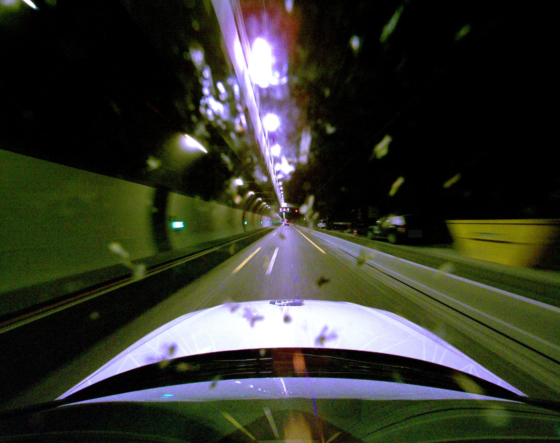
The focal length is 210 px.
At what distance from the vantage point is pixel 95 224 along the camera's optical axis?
678 centimetres

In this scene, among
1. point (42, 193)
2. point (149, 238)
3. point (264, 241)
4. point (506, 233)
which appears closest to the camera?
point (42, 193)

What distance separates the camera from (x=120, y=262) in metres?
7.38

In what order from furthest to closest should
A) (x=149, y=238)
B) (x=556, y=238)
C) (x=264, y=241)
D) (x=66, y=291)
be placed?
(x=264, y=241) → (x=149, y=238) → (x=556, y=238) → (x=66, y=291)

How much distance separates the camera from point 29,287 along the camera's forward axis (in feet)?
15.4

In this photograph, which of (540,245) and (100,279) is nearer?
(100,279)

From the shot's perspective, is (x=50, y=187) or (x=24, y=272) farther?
(x=50, y=187)

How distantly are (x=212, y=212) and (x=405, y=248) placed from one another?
14109 millimetres

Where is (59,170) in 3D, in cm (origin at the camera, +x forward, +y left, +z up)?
(556, 595, 130)

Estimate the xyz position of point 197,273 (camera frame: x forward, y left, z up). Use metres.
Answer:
(6.29, 2.61, -1.59)

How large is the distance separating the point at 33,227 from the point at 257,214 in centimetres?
3788

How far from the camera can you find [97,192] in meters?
6.78

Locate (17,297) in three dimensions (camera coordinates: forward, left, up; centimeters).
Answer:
(417, 529, -151)

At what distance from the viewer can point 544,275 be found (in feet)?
18.5

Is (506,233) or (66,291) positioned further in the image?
(506,233)

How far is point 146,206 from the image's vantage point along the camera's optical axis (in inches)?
363

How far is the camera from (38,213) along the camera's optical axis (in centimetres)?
523

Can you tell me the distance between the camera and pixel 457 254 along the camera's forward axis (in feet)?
29.8

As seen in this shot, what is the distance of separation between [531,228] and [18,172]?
13456mm

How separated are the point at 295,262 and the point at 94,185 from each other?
7.05 meters

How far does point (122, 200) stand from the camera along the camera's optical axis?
7883mm

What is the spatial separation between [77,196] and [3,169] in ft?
5.61

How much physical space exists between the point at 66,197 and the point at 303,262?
7440mm
